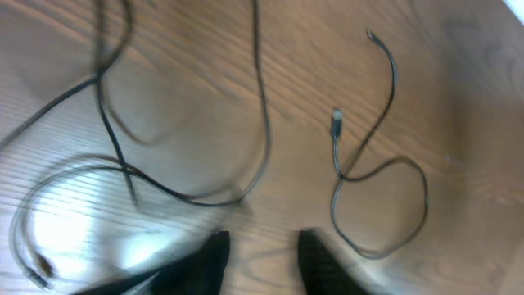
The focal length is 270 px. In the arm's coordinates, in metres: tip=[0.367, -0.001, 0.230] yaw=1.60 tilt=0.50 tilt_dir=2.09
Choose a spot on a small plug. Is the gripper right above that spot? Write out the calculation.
Small plug: pixel (337, 113)
Spot straight below the gripper: (172, 133)
Offset right in the picture ≈ 0.232 m
Offset up in the picture ≈ 0.016 m
Picture right, in the arm's axes = (cos(yaw), sin(yaw)) = (cos(1.60), sin(1.60)) = (-0.029, 1.000)
Picture up, in the arm's axes = (-sin(yaw), cos(yaw)) = (-1.000, -0.029)
Move = offset right × picture right + offset up × picture up = 0.232 × (-0.029, 1.000) + 0.016 × (-1.000, -0.029) = (-0.023, 0.232) m
Goal = tip + move = (0.367, -0.001) + (-0.023, 0.232) = (0.344, 0.231) m
Distance to move = √((-0.023)² + 0.232²) = 0.233 m
Lined up (within 0.02 m)? 0.233 ≥ 0.02, so no
